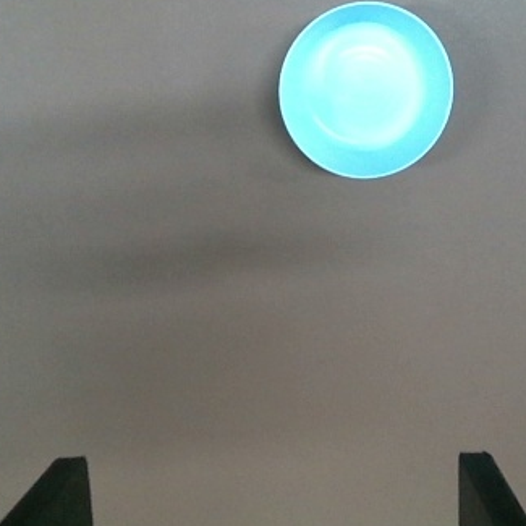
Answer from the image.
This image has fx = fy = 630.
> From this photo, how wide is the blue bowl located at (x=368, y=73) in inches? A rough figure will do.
5 in
